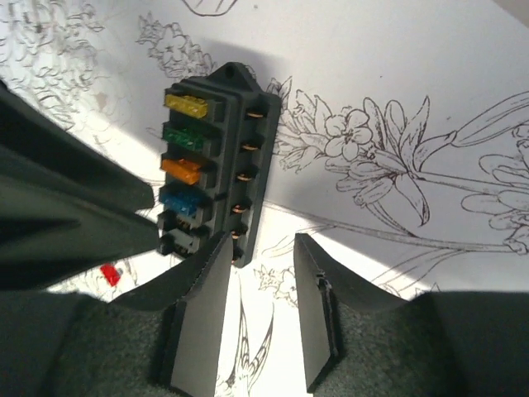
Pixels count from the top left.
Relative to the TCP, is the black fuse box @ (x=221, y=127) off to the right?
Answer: no
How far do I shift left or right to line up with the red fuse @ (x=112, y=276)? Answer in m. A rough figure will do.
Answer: 0.12 meters left
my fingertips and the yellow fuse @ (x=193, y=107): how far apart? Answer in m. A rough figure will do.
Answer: about 0.06 meters
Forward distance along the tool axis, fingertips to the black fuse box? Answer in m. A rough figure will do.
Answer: about 0.03 meters
